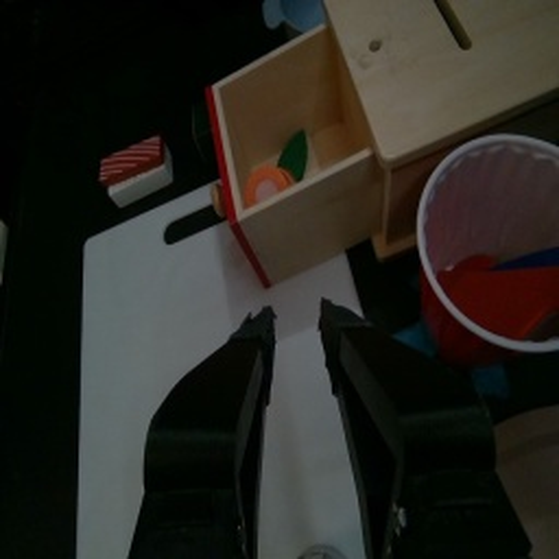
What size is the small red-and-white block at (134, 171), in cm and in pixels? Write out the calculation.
Real size ~ 7.4 cm
Opposite edges: (108, 185), (168, 155)
Apparent size = sqrt((168 - 108)**2 + (185 - 155)**2) = 67 px
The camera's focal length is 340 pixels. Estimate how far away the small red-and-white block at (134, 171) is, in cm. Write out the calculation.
Distance = focal length * real size / apparent size = 340 * 7.4 / 67 = 37.6 cm
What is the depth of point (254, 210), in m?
0.241
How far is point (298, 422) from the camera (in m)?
0.268
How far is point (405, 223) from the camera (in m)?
0.270
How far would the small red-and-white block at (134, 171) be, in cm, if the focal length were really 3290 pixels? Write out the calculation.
Distance = focal length * real size / apparent size = 3290 * 7.4 / 67 = 363.4 cm
